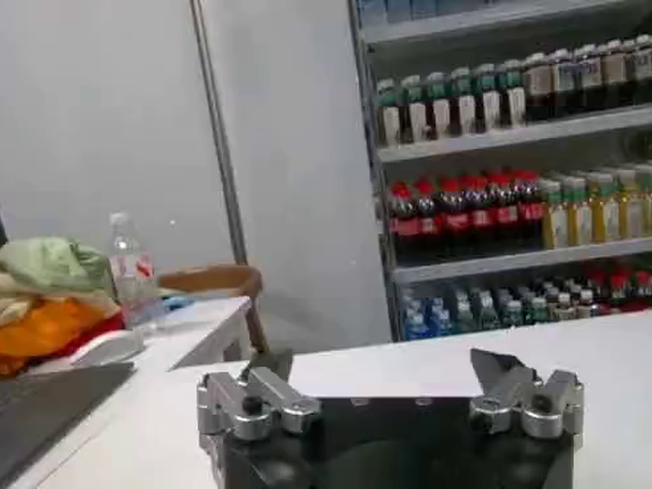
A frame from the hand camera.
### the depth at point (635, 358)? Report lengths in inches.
16.6 in from the camera.

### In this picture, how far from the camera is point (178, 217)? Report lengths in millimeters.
It's roughly 1979 mm from the lens.

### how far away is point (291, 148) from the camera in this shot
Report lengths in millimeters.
That's 1857 mm.

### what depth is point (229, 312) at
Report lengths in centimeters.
It's roughly 88.7 cm from the lens.

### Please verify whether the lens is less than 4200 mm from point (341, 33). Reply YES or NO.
YES.

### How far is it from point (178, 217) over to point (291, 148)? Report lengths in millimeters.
approx 590 mm

